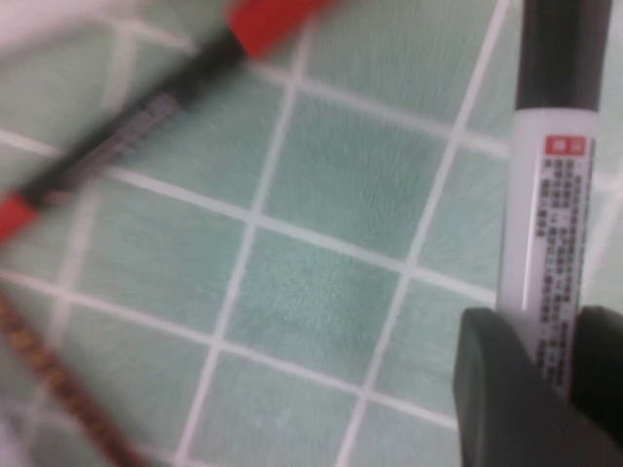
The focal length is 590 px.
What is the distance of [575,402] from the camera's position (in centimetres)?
7.8

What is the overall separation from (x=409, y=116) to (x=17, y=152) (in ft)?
0.420

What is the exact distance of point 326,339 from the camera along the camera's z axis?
198 millimetres

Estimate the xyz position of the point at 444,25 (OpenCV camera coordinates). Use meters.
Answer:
(0.044, -0.067, 0.184)

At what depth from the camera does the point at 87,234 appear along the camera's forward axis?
19.7cm

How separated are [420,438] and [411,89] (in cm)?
11.6

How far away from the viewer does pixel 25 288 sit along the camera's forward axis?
0.199m

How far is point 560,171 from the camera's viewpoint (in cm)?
10.1

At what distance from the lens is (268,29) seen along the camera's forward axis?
0.185 metres

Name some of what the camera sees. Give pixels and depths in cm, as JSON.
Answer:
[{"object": "pen", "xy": [553, 195], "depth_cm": 10.1}]

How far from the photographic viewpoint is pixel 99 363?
0.201 m

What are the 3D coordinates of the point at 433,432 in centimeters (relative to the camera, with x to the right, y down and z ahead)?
(4.4, 6.5, 20.0)

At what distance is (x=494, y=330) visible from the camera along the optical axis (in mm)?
101

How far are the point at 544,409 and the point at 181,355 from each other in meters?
0.143

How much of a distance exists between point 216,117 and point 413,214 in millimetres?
71
